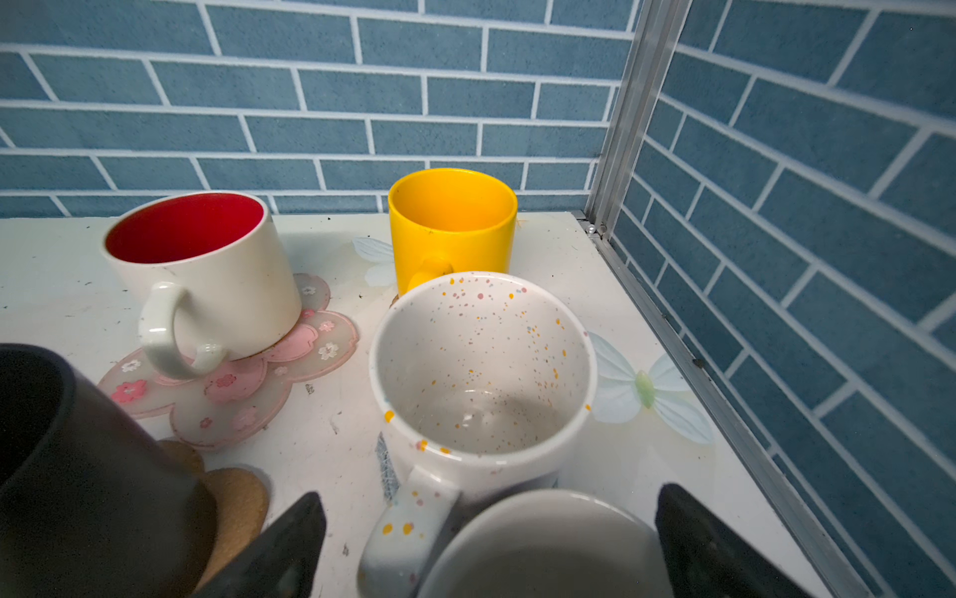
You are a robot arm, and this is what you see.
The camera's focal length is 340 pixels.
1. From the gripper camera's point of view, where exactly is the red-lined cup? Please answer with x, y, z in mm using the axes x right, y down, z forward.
(-158, -16, 193)
